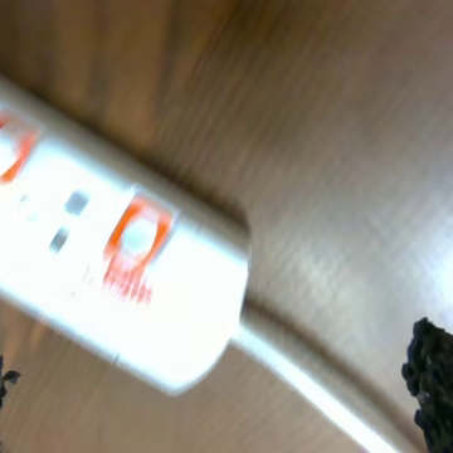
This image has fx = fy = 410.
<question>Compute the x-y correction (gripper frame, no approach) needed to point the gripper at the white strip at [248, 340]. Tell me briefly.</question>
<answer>Move 2.4 centimetres right and 3.7 centimetres down.</answer>
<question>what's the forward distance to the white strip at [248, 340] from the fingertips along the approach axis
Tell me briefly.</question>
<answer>Still 5.6 centimetres.</answer>
